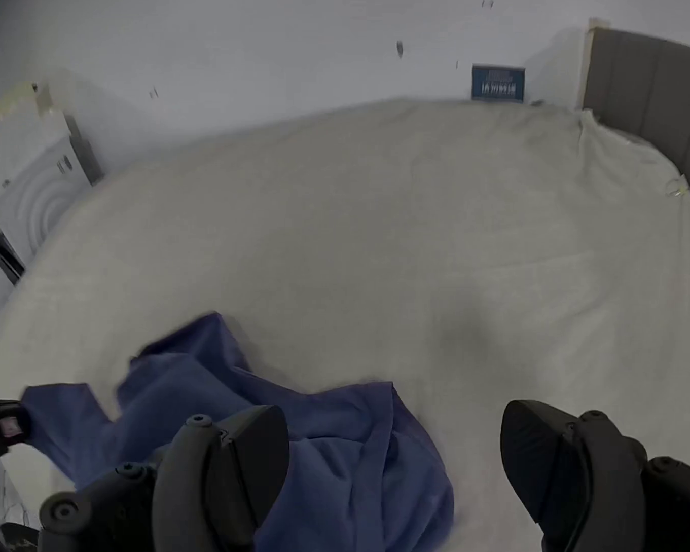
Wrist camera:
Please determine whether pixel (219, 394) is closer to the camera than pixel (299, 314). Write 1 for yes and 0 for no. 1
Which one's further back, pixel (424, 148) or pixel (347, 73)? pixel (347, 73)
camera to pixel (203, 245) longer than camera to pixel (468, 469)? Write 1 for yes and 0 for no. 1
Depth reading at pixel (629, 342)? approximately 15.8 centimetres
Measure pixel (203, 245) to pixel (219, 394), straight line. approximately 25.7 centimetres
